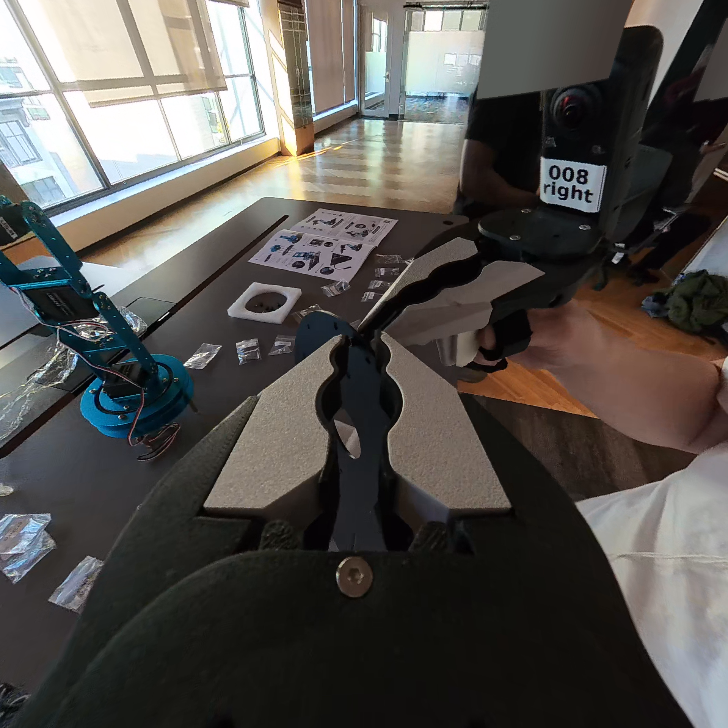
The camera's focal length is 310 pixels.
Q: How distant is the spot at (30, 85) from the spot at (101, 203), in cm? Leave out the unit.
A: 93.7
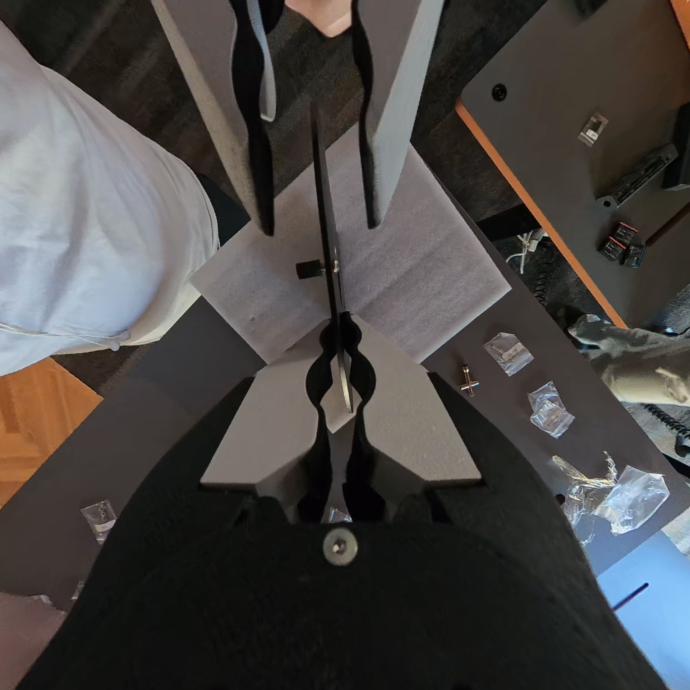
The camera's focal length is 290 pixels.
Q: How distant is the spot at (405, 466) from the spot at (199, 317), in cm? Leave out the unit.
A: 37.6
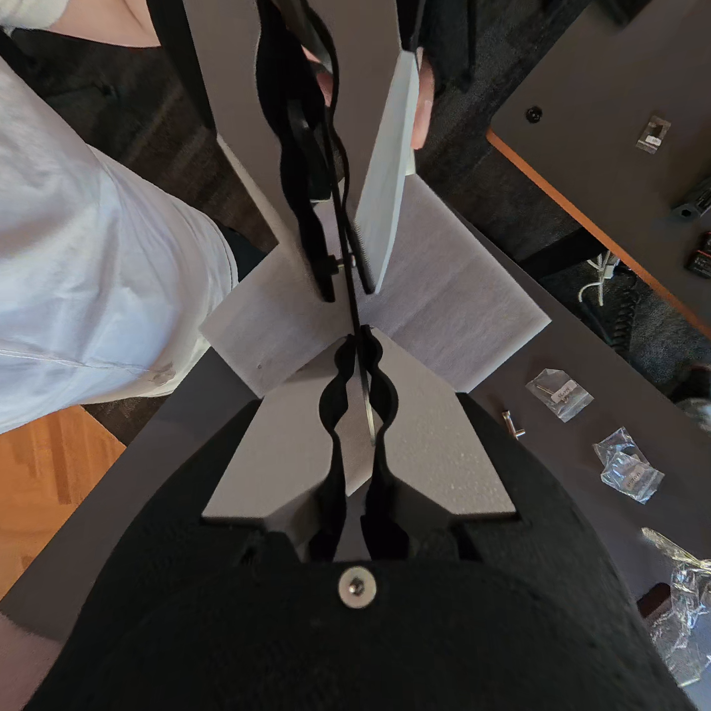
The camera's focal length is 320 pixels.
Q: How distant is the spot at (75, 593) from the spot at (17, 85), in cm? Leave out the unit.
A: 57.5
